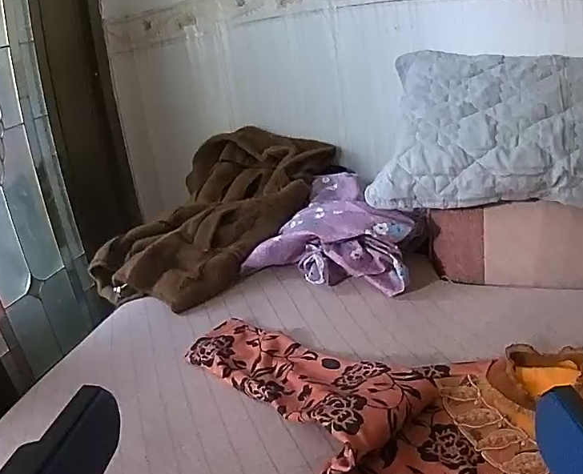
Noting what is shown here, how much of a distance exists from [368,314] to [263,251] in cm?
22.0

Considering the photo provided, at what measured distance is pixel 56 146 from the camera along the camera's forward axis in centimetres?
110.0

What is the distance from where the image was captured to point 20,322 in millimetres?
1012

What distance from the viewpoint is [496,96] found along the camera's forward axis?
0.806 meters

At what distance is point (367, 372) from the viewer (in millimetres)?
588

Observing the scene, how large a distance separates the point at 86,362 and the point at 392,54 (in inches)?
34.68

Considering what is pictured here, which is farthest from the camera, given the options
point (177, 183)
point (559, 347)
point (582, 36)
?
point (177, 183)

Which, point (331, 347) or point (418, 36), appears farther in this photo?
point (418, 36)

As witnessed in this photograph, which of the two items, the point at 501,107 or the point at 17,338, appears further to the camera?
the point at 17,338

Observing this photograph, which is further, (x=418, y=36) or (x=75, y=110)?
(x=75, y=110)

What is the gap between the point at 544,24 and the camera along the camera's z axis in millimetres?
877

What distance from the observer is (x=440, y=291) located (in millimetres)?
798

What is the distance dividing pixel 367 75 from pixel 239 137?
345 millimetres

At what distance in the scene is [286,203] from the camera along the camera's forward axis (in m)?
0.965

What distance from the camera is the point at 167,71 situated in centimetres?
126.6

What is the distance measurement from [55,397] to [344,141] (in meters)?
0.843

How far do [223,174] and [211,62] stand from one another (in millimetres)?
307

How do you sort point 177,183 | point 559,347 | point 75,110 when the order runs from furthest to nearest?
point 177,183 → point 75,110 → point 559,347

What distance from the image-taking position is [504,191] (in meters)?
0.736

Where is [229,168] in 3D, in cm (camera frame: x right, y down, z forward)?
(-15.2, -16.6, 118.2)

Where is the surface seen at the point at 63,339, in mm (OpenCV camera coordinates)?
(-580, 254, 1132)

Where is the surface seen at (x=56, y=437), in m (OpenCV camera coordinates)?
(-0.049, 0.041, 0.087)

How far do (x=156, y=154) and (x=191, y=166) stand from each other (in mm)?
127
